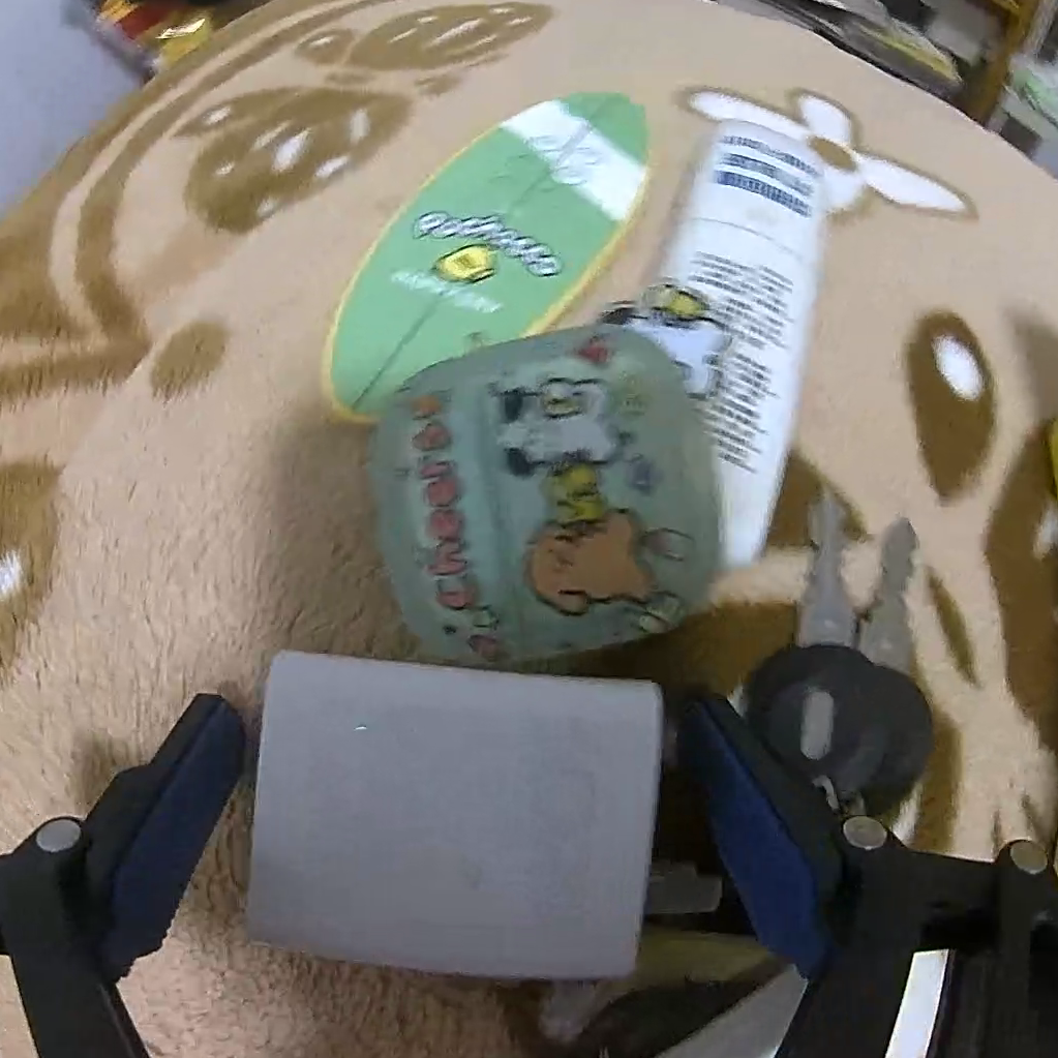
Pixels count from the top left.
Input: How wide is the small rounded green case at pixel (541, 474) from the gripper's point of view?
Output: 5.6 centimeters
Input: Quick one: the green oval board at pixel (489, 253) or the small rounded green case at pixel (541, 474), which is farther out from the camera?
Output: the green oval board
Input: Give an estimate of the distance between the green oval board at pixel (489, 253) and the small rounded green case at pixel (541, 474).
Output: 7.4 centimeters
